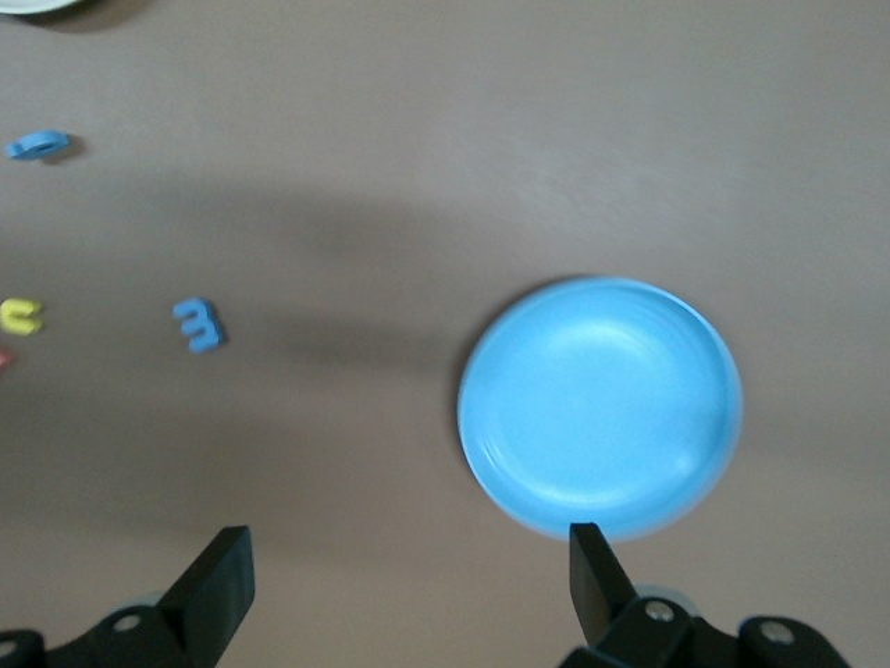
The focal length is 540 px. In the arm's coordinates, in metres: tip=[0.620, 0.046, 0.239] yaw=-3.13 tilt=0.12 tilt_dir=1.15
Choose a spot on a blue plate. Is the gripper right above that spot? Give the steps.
Blue plate: at (601, 407)
Where the gripper would land: (447, 342)
Error right in the image ~ 0.115 m
Error up in the image ~ -0.048 m
Image right, in the arm's axes = (cos(yaw), sin(yaw)) = (cos(-3.13), sin(-3.13)) = (-1.000, -0.012)
Image up, in the arm's axes = (-sin(yaw), cos(yaw)) = (0.012, -1.000)
Move = error right * image right + error up * image up = 0.115 * (-1.000, -0.012) + (-0.048) * (0.012, -1.000) = (-0.116, 0.047) m
New position = tip + move = (0.620, 0.046) + (-0.116, 0.047) = (0.504, 0.093) m
Length of the move = sqrt((-0.116)**2 + 0.047**2) = 0.125 m
Lined up (within 0.02 m)? 0.125 >= 0.02, so no
